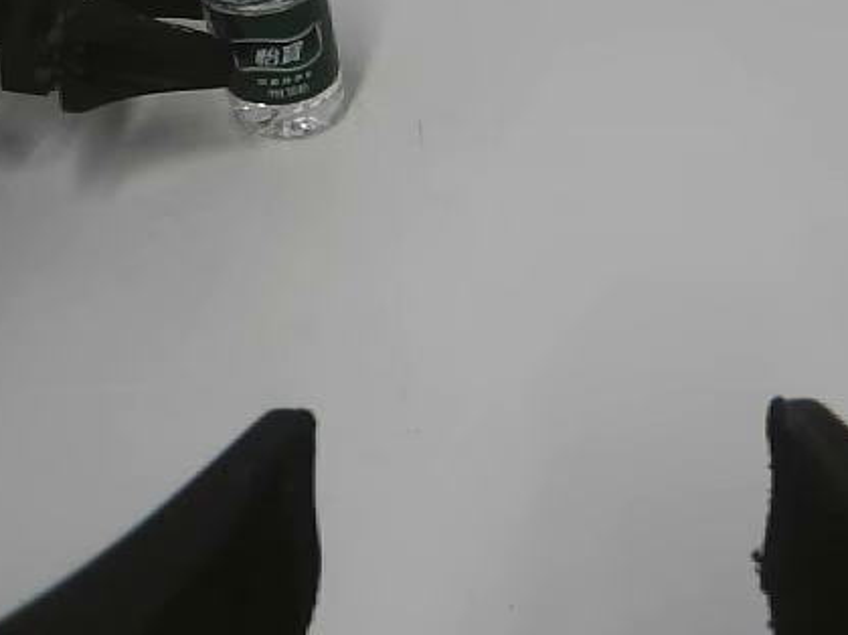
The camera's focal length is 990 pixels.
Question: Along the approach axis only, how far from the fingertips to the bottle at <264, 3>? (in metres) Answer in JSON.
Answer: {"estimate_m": 0.347}

